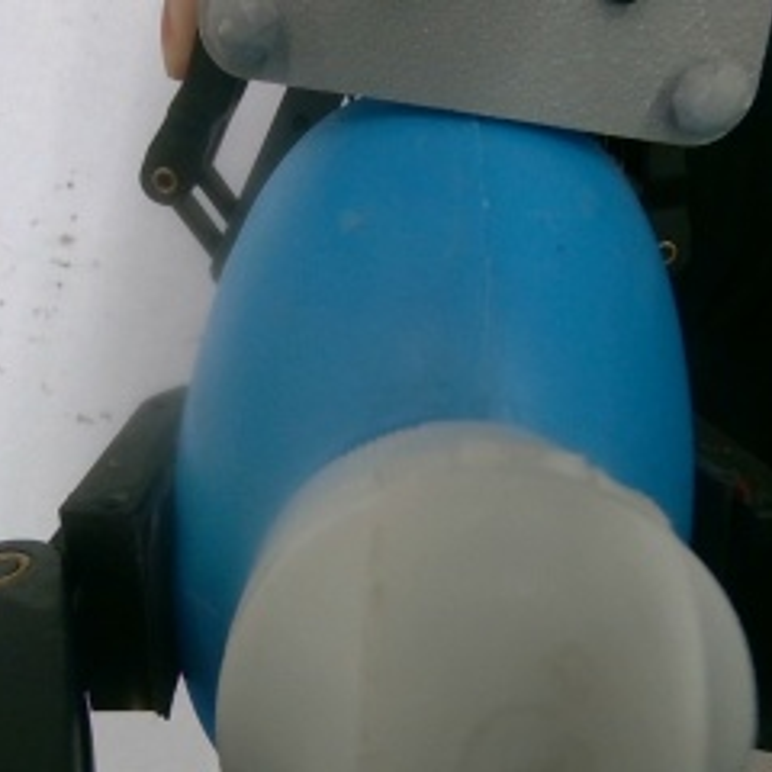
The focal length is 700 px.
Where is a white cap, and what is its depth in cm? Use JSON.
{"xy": [487, 628], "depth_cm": 5.4}
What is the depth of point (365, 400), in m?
0.070
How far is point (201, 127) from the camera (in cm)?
15.1
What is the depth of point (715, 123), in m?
0.085
